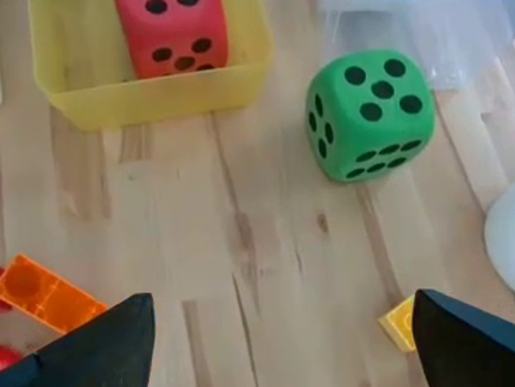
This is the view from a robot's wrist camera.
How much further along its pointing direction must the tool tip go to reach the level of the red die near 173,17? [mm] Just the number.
285

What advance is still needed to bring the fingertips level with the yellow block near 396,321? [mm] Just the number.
206

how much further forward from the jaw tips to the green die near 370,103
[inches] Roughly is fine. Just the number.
10

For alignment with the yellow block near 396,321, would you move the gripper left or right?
right

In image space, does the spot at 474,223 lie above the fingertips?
yes

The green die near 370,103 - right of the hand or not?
yes

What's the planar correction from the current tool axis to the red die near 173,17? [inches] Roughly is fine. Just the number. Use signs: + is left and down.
[3, -4]

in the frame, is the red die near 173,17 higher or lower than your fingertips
higher

